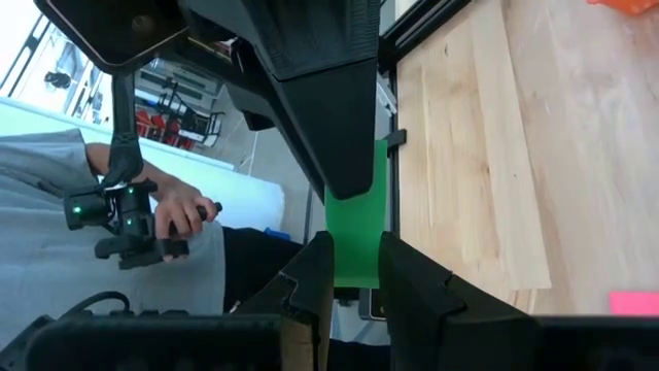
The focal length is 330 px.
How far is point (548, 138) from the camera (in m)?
0.34
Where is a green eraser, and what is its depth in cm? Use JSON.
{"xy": [357, 232], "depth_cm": 10.6}
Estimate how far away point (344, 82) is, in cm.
8.7
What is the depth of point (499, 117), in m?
0.40
